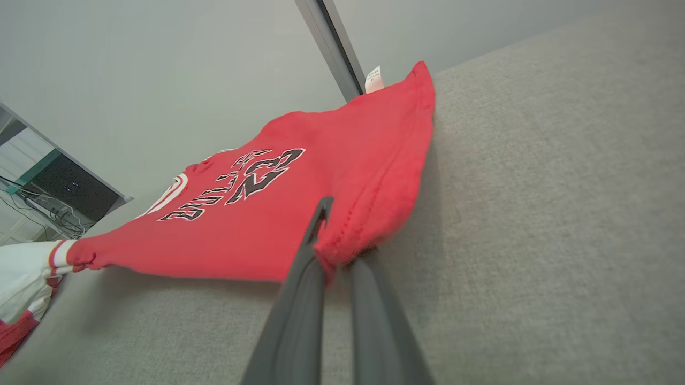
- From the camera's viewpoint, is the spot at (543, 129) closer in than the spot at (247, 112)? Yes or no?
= yes
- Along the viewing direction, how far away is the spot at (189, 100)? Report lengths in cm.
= 67.3
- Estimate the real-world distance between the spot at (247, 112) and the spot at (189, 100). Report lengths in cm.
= 15.5
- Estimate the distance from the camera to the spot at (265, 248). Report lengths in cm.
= 17.5
